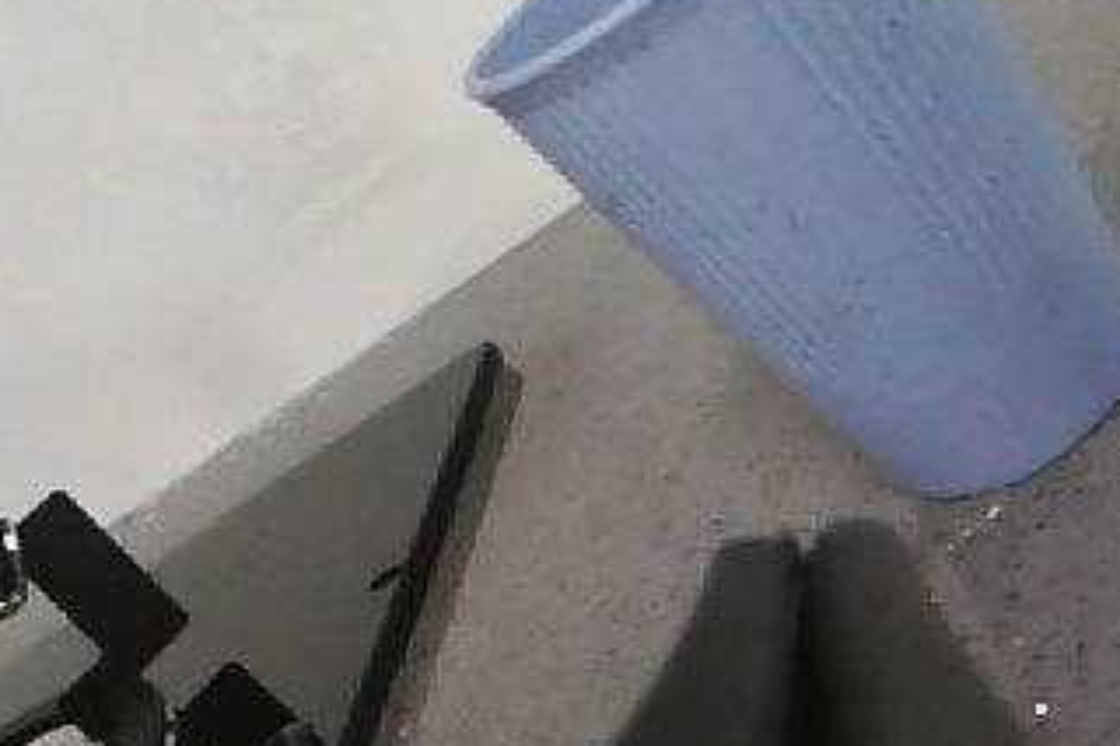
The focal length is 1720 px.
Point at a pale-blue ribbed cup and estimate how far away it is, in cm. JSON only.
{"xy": [764, 71], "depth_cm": 25.1}
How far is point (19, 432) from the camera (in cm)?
63.9
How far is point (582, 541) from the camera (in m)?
0.385
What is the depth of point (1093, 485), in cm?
27.9
